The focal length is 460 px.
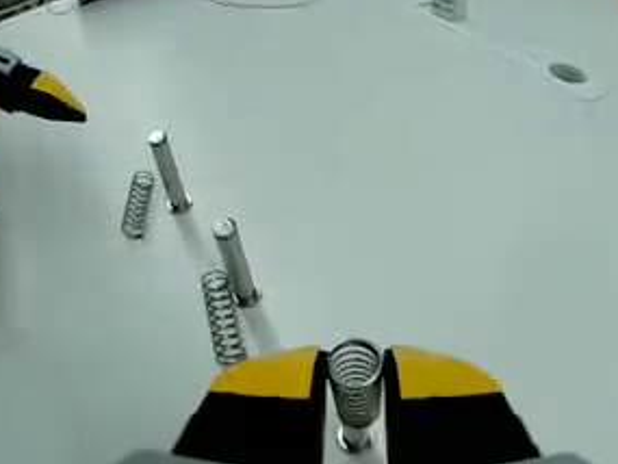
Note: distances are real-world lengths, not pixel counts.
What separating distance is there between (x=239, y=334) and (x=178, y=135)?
191 mm

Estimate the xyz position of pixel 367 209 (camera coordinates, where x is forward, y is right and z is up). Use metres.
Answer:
(0.289, 0.037, 0.014)

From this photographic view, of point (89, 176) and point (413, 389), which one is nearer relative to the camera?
point (413, 389)

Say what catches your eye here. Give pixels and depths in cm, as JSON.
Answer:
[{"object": "spring", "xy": [354, 371], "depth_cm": 12.3}]

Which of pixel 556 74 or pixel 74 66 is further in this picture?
pixel 74 66

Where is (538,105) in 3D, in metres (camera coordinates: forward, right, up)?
(0.354, 0.202, 0.106)

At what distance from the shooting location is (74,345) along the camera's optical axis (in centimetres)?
23.2

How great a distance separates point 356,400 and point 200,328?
0.135m

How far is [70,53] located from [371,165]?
16.77 inches

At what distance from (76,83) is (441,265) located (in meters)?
0.412

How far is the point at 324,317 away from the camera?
0.240 meters

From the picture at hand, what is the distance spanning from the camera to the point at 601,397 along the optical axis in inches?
7.36

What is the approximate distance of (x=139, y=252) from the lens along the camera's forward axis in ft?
0.907

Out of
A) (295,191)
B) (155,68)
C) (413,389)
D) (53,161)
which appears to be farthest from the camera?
(155,68)

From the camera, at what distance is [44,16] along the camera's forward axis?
0.609 metres

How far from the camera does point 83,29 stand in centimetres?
54.3

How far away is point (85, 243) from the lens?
28.3cm

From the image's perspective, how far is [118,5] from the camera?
598 millimetres
